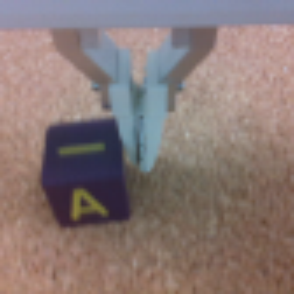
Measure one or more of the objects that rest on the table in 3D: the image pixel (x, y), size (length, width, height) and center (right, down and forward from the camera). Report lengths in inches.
1. dark purple cube: [82, 169]; [1.4, 1.4, 1.4]; [-1.1, 0.5, 6.9] in

